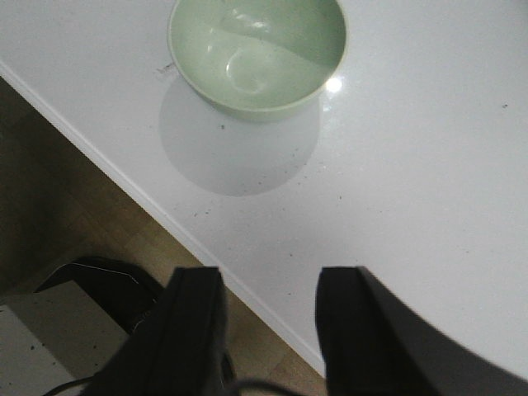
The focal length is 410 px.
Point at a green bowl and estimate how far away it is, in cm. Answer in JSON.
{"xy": [257, 57], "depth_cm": 35.0}
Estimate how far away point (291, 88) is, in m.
0.346
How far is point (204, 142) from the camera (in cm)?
34.0
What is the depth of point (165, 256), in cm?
112.2
